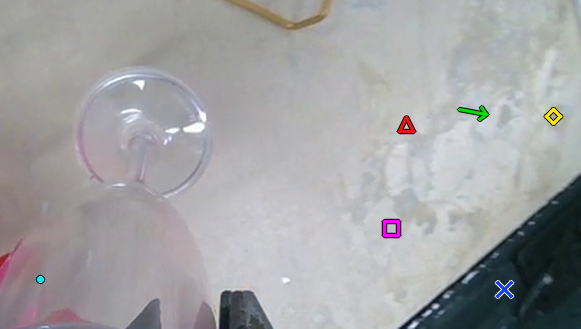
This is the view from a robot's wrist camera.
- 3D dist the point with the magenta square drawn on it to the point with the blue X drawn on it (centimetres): 13.3
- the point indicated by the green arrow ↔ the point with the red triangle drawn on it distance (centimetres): 8.5
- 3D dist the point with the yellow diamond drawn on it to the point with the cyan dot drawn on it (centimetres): 55.2
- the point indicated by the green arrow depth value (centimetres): 55.1
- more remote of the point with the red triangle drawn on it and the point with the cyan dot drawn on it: point with the red triangle drawn on it
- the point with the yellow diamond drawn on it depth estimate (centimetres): 58.6
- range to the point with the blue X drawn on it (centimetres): 55.9
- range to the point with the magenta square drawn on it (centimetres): 51.0
